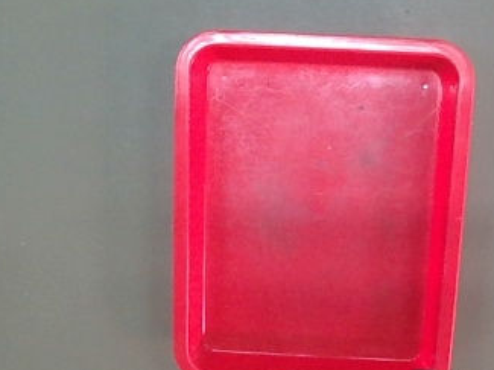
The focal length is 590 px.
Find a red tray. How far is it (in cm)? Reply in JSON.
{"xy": [321, 145], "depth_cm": 55.9}
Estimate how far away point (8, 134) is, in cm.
56.5
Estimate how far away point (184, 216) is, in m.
0.548
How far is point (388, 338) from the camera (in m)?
0.586
